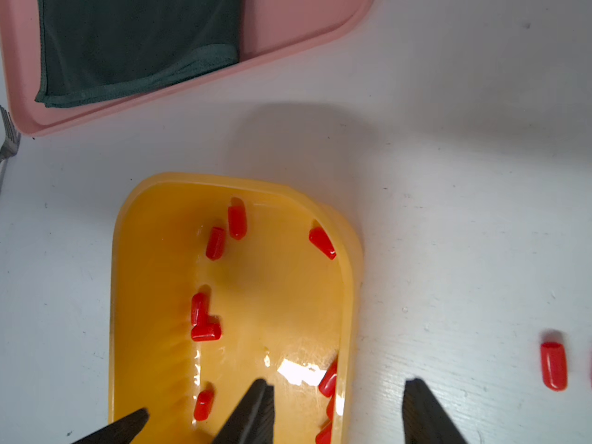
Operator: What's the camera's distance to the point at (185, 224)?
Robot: 9.6 inches
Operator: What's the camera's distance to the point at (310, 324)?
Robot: 9.0 inches
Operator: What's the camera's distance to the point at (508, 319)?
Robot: 6.9 inches
